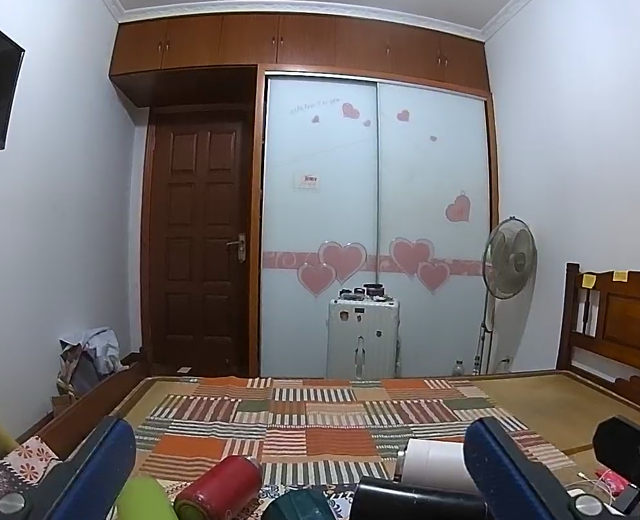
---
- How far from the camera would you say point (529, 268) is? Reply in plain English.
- That's 1.93 m.
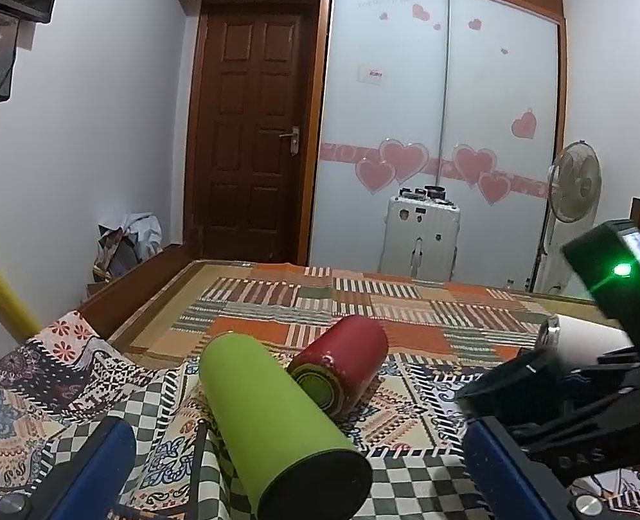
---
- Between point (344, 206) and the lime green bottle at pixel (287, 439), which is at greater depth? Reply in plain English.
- Point (344, 206) sits farther back.
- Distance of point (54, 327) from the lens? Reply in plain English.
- Roughly 0.54 m from the viewpoint.
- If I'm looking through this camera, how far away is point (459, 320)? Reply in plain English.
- Around 1.09 m.
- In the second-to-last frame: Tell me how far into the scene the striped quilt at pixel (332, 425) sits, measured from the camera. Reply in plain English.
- Its depth is about 1.07 m.
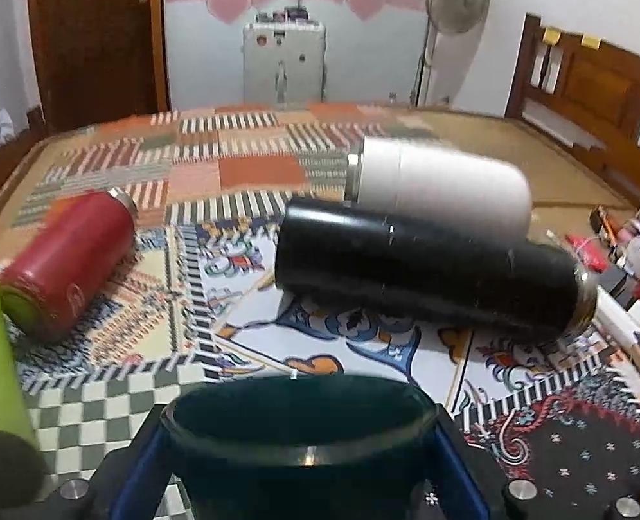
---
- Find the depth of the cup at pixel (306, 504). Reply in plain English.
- Looks like 0.07 m.
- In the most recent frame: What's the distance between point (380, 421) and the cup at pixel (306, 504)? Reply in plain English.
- The distance is about 0.06 m.
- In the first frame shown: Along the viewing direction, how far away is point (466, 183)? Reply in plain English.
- 2.42 m, roughly.
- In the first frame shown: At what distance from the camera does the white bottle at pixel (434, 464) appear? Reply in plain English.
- Around 0.38 m.
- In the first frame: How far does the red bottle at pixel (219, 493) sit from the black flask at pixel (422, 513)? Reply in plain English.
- My estimate is 0.21 m.
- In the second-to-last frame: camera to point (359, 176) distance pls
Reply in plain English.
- Maybe 2.21 m.
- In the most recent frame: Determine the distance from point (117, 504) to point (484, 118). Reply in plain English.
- It's about 1.76 m.
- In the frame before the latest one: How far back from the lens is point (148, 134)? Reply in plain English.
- I'd say 2.24 m.
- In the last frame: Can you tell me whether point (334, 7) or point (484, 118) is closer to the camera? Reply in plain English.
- It looks like point (484, 118) is nearer.
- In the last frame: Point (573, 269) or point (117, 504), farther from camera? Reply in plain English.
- I'd go with point (573, 269).
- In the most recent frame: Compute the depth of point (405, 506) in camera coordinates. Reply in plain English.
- Estimated at 0.08 m.
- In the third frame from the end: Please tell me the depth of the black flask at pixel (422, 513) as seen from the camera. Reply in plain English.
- It's 0.32 m away.
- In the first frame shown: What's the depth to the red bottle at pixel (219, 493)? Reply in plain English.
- Depth: 0.35 m.
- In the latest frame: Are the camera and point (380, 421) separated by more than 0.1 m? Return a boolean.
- true
